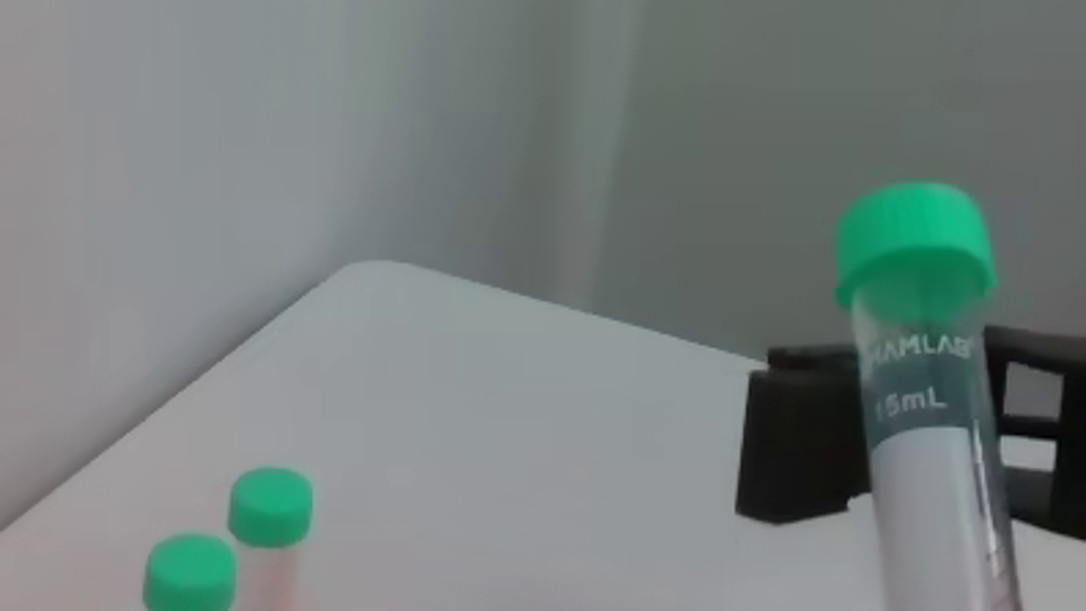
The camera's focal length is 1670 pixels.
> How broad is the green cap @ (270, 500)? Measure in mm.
Around 23 mm, I'd say.
